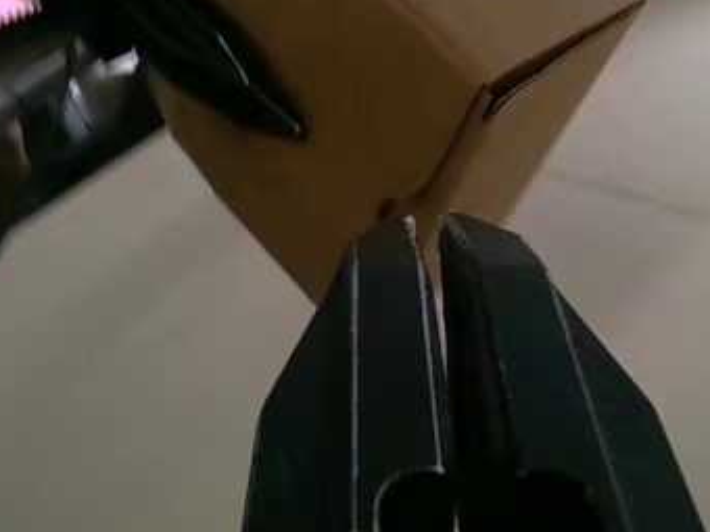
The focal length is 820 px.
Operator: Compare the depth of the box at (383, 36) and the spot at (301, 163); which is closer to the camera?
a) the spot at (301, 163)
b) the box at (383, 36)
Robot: b
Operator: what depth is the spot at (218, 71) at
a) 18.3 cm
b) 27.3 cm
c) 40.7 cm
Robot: a
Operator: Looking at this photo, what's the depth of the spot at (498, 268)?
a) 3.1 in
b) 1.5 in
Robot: a
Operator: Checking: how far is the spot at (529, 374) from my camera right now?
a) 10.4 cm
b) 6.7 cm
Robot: b
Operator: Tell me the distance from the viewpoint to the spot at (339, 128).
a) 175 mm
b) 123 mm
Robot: a
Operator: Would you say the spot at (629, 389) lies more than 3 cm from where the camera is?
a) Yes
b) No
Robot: a
